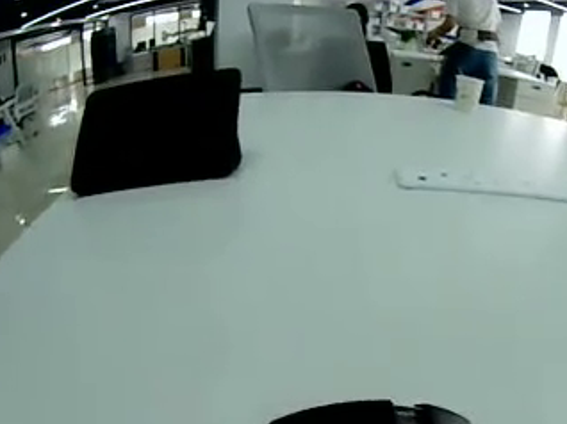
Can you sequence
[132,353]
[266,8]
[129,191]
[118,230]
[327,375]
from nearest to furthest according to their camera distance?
[327,375], [132,353], [118,230], [129,191], [266,8]

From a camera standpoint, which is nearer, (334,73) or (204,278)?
(204,278)

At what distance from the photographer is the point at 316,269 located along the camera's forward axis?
0.932 ft

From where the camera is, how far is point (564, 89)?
435.4 cm

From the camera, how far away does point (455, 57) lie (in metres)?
2.264

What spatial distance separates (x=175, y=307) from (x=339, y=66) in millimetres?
1029

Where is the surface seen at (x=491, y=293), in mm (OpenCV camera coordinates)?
(153, 58, 244)

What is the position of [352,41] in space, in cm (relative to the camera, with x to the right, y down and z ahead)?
(18.6, -55.8, 112.0)

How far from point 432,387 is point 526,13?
24.078ft

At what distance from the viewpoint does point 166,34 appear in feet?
17.930

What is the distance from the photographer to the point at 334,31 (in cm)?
110.7

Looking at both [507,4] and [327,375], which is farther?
[507,4]

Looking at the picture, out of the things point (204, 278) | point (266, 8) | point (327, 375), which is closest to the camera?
point (327, 375)

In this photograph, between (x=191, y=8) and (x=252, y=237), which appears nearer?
(x=252, y=237)

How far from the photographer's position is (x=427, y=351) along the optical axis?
0.663ft

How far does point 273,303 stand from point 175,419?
4.15 inches

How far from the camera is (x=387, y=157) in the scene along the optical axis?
501mm

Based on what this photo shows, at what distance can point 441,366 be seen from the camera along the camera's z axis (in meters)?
0.191

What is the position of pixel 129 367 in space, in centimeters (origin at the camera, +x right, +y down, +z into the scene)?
(-10.4, 9.1, 21.1)

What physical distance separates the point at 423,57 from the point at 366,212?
276.2 centimetres

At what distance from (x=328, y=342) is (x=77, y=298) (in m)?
0.216

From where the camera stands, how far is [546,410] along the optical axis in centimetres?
14.8

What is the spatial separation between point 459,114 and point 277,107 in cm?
41.1
